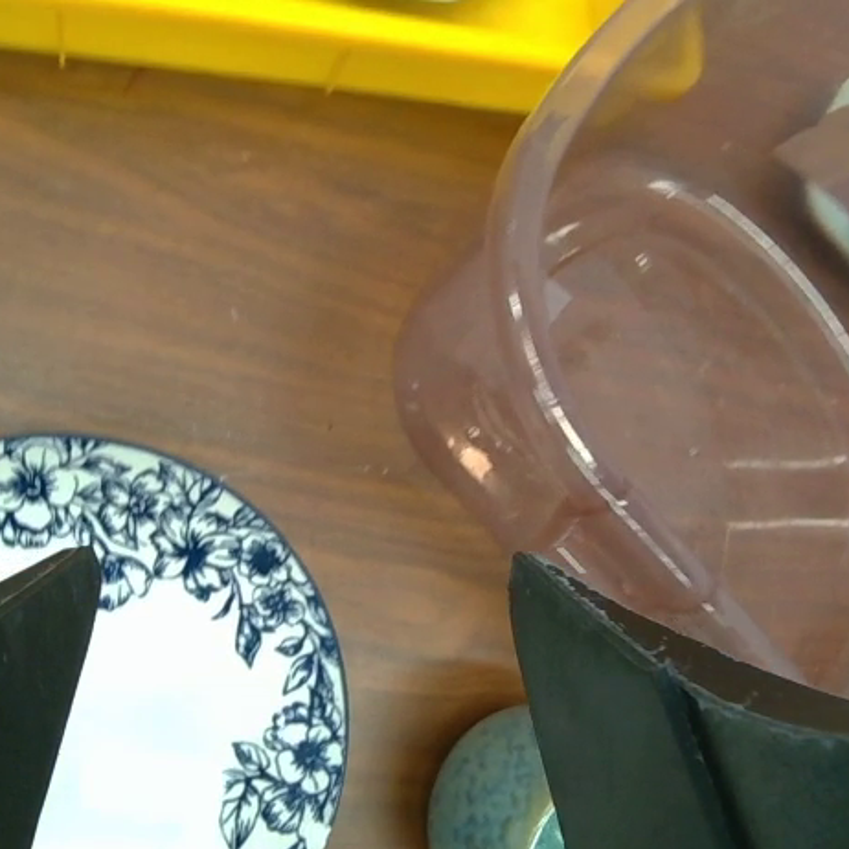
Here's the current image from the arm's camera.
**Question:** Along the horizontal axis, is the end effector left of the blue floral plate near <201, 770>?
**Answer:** nope

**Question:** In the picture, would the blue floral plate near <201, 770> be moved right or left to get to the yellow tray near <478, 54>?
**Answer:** right

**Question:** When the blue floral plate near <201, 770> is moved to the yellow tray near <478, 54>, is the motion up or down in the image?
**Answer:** up

